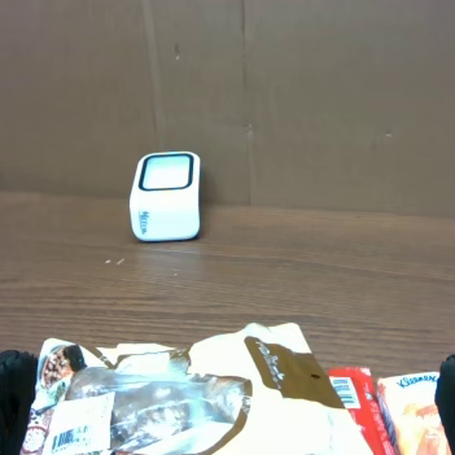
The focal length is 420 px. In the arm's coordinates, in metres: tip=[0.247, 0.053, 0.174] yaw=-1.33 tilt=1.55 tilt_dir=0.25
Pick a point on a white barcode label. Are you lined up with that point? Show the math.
White barcode label: pixel (342, 384)
Spot straight below the gripper: below the picture
Error right in the picture ≈ 0.071 m
Error up in the picture ≈ 0.163 m
Picture right, in the arm's axes = (cos(yaw), sin(yaw)) = (cos(-1.33), sin(-1.33)) = (0.238, -0.971)
Picture up, in the arm's axes = (-sin(yaw), cos(yaw)) = (0.971, 0.238)
Move = error right × picture right + error up × picture up = 0.071 × (0.238, -0.971) + 0.163 × (0.971, 0.238) = (0.175, -0.030) m
Goal = tip + move = (0.247, 0.053) + (0.175, -0.030) = (0.422, 0.023) m
Distance to move = √(0.175² + (-0.030)²) = 0.178 m
Lined up (within 0.02 m)? 0.178 ≥ 0.02, so no
